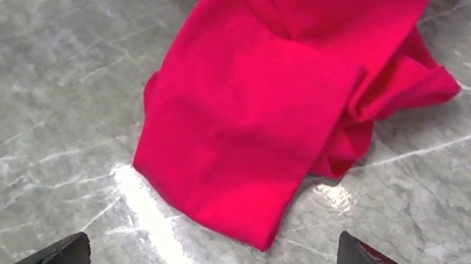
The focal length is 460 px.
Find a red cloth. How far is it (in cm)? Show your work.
Location: (300, 49)
Opposite edges: (162, 67), (457, 86)
Apparent span = √((457 - 162)² + (86 - 67)²) = 296 px
Actual span ≈ 19.6 cm
Depth = focal length × actual span / apparent span = 460 × 19.6 / 296 = 30.5 cm
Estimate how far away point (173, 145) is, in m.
0.33
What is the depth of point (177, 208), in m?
0.34
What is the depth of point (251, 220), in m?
0.32
